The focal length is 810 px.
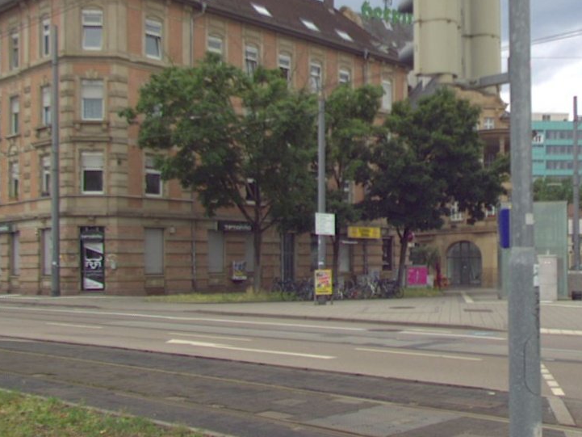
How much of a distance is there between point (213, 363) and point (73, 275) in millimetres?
30295

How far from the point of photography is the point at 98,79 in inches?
1648

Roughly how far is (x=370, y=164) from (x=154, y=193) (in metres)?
12.4

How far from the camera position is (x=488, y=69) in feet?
13.2

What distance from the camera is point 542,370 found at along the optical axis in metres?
10.8

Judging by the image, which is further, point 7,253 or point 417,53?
point 7,253

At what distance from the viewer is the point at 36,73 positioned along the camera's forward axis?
43.9 metres

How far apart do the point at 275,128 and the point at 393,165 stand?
416 inches

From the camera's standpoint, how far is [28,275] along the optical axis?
44.1m

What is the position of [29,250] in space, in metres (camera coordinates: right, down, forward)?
(-13.37, 1.65, 44.00)

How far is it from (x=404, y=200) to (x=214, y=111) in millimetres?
15274

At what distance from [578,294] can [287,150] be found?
47.1 feet

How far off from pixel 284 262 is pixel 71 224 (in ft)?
42.9

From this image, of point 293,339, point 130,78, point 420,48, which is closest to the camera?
point 420,48

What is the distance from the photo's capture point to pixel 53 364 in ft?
42.9

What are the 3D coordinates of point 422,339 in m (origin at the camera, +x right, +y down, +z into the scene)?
(2.77, 2.46, 16.62)

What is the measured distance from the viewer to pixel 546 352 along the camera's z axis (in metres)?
13.2

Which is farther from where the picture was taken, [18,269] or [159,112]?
[18,269]

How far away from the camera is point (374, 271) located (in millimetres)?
53480

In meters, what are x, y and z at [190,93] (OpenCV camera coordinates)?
(-4.25, -5.31, 36.44)

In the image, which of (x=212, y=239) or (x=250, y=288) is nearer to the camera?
(x=250, y=288)

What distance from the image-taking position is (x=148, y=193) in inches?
1836

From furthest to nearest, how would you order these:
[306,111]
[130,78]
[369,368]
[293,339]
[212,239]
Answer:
[212,239] → [130,78] → [306,111] → [293,339] → [369,368]
